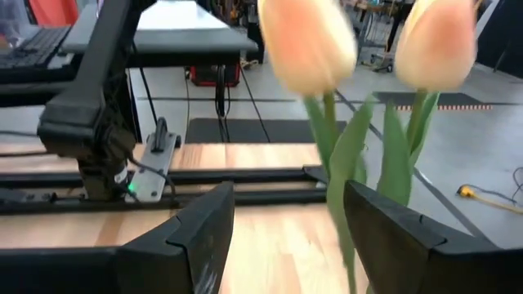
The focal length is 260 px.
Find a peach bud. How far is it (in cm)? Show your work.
Location: (306, 27)
Endpoints: (266, 47), (355, 47)
Size in the image = 355 - 266 = 89 px
Physical size ~ 3.2 cm
Depth = focal length * physical size / size in the image = 260 * 3.2 / 89 = 9.3 cm
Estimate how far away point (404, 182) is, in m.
0.140
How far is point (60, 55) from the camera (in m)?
0.624
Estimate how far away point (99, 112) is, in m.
0.313
